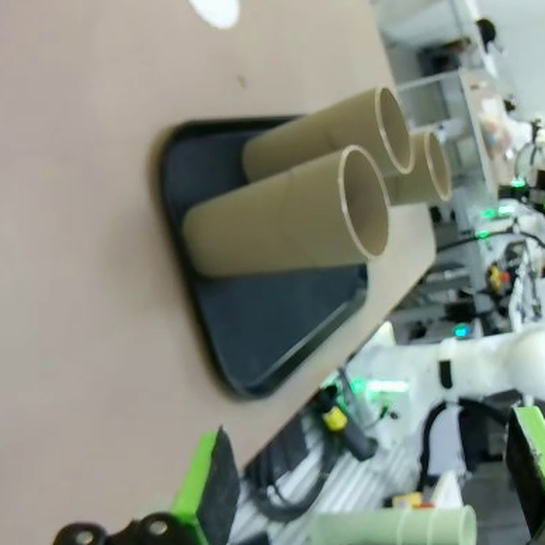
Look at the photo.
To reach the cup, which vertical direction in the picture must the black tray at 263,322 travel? Up
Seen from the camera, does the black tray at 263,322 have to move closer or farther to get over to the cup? Closer
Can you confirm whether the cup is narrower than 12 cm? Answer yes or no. Yes
